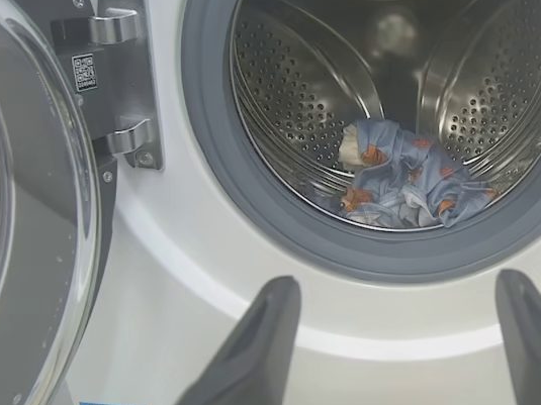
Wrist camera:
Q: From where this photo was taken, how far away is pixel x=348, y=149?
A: ~52.1 centimeters
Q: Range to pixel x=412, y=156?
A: ~49.6 centimeters
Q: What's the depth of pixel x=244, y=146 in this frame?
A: ~41.6 centimeters
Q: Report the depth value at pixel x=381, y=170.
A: ~51.2 centimeters
